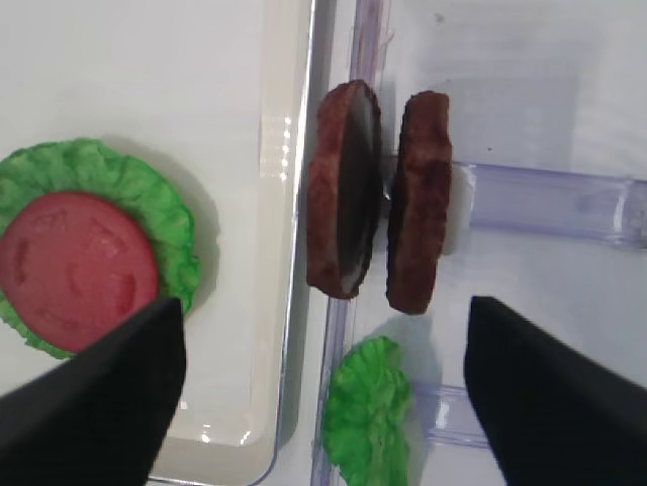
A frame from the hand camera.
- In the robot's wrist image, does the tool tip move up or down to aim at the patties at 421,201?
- up
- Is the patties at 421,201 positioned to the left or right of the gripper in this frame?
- right
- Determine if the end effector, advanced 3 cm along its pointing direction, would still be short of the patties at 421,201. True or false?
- true
